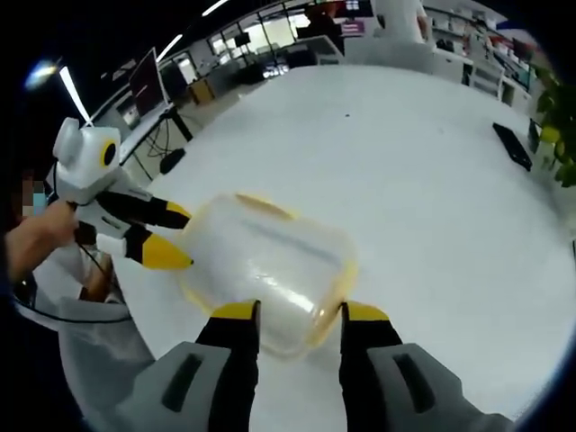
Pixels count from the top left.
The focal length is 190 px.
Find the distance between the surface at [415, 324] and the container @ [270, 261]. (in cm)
16.8 centimetres
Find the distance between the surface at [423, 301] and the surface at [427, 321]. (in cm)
2.3 centimetres
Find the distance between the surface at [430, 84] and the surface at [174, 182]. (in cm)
88.8 centimetres
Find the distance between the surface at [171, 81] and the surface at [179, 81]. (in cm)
24.7 centimetres
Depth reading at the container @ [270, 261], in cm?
20.0 centimetres
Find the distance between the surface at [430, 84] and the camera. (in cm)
42.2 centimetres
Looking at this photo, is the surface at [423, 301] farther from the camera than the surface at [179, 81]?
no
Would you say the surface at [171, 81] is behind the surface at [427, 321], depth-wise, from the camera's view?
yes
